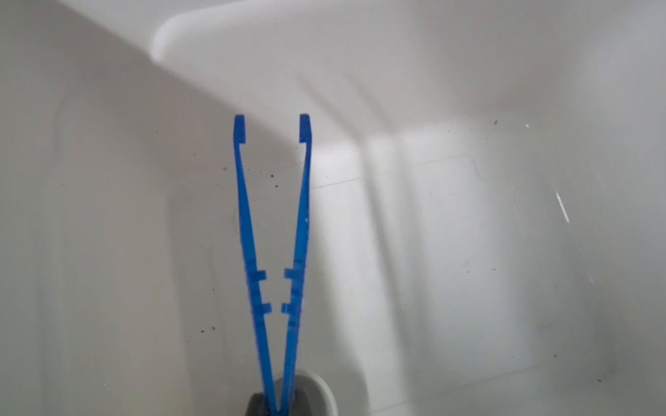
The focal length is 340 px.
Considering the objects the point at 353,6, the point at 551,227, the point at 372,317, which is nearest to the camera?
the point at 353,6

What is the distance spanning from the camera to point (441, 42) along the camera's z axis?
0.604 ft

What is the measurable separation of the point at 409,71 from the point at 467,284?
0.441 ft

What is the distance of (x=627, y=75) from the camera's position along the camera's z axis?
0.226 m

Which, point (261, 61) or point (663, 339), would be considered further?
point (663, 339)

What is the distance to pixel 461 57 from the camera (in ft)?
0.663

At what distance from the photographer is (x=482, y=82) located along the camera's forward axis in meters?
0.236

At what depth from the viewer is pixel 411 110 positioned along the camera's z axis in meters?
0.241

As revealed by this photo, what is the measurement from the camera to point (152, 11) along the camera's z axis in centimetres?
10.9

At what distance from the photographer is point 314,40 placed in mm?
150

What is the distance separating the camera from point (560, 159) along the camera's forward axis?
0.282 m

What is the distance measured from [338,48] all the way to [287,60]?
0.024 meters

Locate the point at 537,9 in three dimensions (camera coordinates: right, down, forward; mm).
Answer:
(94, -88, 186)

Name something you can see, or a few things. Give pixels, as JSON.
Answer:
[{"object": "blue tweezers", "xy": [300, 244]}]

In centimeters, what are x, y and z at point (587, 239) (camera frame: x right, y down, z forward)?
(17.0, 2.1, 27.1)

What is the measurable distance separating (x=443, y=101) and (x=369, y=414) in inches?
7.57

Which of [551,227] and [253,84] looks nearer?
[253,84]
